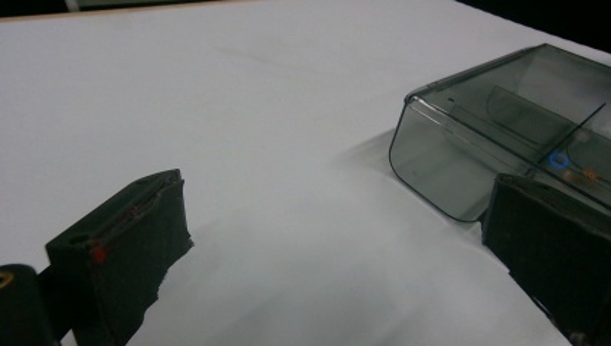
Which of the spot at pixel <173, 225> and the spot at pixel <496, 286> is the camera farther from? the spot at pixel <496, 286>
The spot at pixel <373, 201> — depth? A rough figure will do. 17 cm
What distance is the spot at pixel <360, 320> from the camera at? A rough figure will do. 12 cm
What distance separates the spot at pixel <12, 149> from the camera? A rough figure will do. 17 cm
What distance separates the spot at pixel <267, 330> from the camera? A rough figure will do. 12 cm
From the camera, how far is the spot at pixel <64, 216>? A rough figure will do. 14 cm
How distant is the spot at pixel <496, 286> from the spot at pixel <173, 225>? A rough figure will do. 14 cm
